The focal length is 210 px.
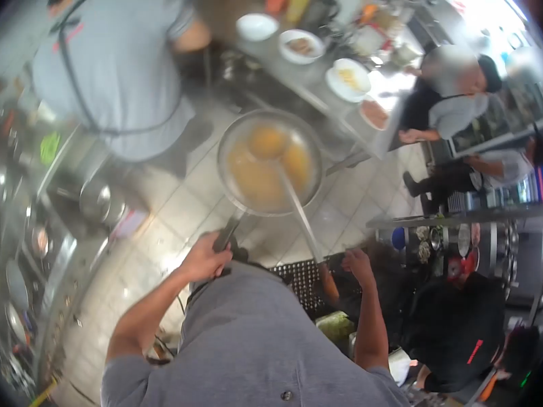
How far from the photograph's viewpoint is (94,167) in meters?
0.87

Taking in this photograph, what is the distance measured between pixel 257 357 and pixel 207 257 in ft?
0.78

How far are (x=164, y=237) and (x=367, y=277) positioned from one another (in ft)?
4.51

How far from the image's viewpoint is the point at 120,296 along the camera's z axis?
1.27 meters

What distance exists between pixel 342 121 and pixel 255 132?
41.7 cm

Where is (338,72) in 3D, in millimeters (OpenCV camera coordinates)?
(273, -525, 690)

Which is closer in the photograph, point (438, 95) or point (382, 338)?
point (382, 338)

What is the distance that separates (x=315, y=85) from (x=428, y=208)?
2.07 metres

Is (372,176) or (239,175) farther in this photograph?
(372,176)

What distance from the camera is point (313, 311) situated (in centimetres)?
150.6

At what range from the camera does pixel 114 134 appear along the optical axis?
0.51m

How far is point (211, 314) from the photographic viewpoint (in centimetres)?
36.2

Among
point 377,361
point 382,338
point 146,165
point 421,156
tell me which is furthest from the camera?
point 421,156

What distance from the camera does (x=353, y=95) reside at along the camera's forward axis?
711 millimetres

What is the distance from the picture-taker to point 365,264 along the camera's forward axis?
569 mm

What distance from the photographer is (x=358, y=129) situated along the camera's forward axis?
0.74 meters

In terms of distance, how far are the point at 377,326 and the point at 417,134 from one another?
82.7cm

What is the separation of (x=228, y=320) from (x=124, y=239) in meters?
1.37

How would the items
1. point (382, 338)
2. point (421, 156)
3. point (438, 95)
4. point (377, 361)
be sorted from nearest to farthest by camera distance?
point (377, 361) → point (382, 338) → point (438, 95) → point (421, 156)

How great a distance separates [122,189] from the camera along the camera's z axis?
1.09 metres

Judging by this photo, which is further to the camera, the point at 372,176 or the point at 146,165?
the point at 372,176

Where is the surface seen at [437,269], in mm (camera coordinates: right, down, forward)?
(1195, 472, 1090)

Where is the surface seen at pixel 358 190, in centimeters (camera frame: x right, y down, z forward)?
(71.7, -10.4, 161.9)
